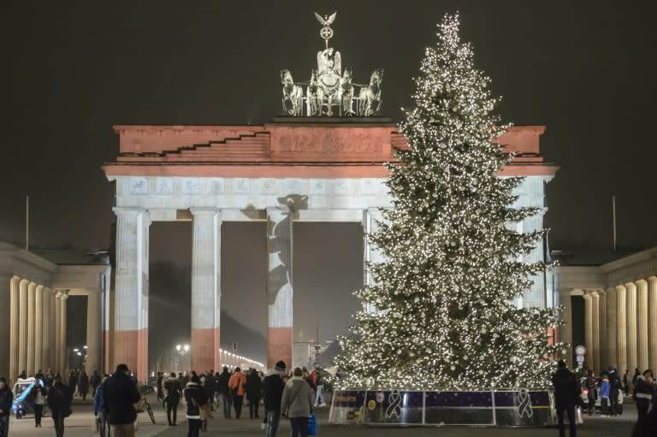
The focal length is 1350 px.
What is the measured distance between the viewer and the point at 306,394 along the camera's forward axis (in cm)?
2892

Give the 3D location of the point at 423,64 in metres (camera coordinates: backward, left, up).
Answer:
(-41.50, -2.91, 4.74)

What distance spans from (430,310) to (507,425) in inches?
157

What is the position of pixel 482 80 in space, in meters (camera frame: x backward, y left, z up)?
(-41.16, -4.71, 4.21)

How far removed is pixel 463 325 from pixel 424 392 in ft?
7.30

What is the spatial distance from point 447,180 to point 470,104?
2.49 m

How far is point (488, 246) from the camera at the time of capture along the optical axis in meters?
39.4

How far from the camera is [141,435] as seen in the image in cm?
3925

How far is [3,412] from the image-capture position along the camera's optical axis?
33688 mm

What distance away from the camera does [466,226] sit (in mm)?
39688

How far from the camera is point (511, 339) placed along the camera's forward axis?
129 feet

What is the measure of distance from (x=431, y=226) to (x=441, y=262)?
3.99ft

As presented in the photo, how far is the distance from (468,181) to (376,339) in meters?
5.41

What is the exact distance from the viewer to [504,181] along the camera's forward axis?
40.8 meters

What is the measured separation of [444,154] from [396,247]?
3.13 m

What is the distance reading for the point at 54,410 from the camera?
3572cm

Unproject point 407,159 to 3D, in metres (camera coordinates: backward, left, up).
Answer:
(-40.75, -2.39, 1.78)

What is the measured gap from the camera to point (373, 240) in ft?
135
